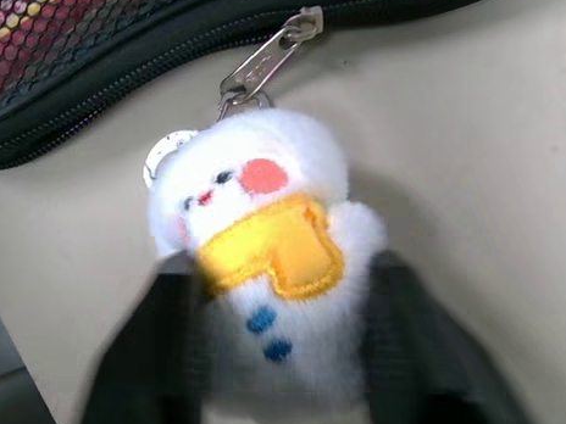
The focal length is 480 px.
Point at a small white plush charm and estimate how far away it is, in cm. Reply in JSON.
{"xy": [264, 255], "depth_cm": 8.1}
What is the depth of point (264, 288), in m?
0.080
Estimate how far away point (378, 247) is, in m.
0.087
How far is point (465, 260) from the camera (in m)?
0.122
